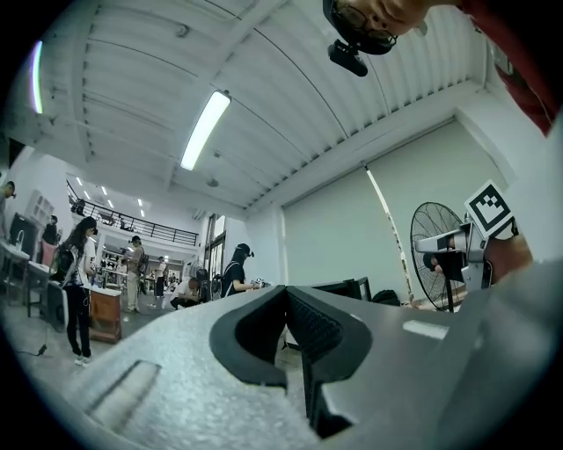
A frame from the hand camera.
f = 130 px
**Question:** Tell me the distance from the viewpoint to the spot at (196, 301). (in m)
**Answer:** 2.29 meters

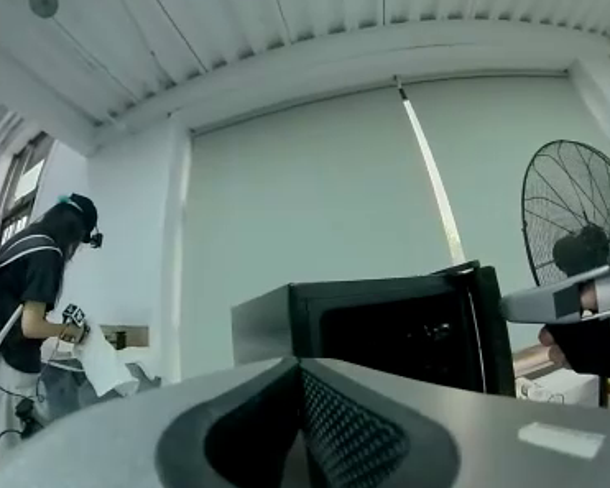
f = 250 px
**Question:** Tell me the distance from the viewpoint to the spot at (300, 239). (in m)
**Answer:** 1.49 meters

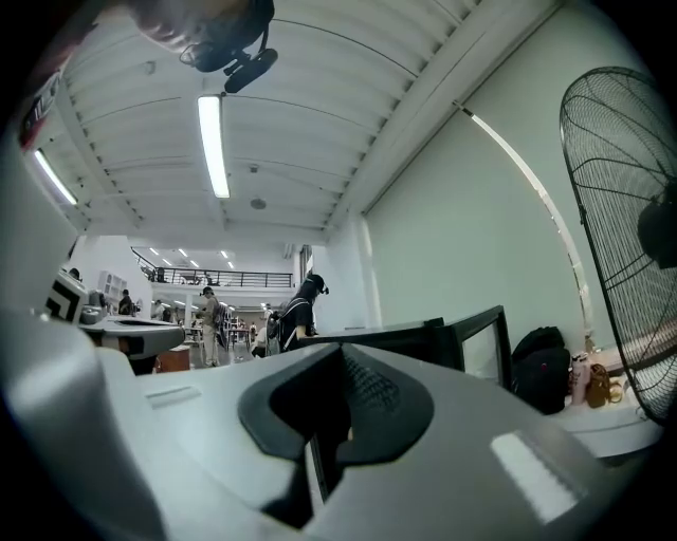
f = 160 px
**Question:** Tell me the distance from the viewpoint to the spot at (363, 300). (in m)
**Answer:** 1.86 meters

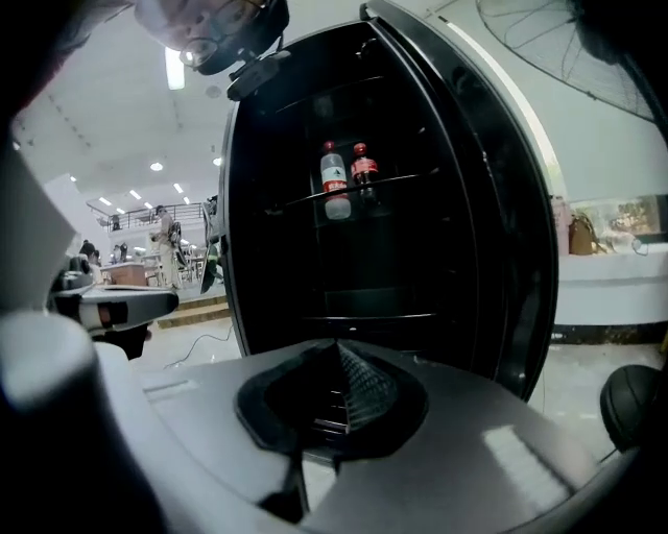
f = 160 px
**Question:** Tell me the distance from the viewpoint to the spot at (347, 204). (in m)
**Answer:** 0.38 meters

